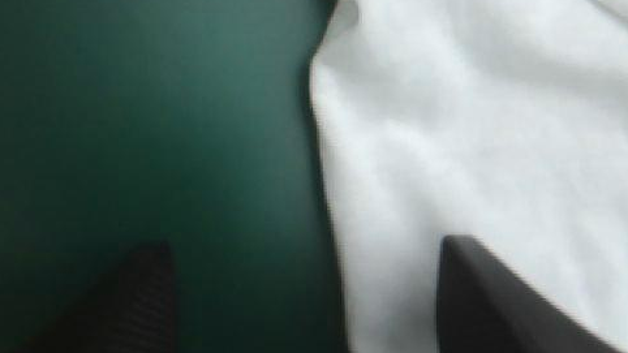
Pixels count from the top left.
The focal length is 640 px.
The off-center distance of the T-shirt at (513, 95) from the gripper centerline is 46 mm to the right.
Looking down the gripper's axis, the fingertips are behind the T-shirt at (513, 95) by 34 mm.
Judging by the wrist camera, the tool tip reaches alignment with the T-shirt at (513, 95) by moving up.
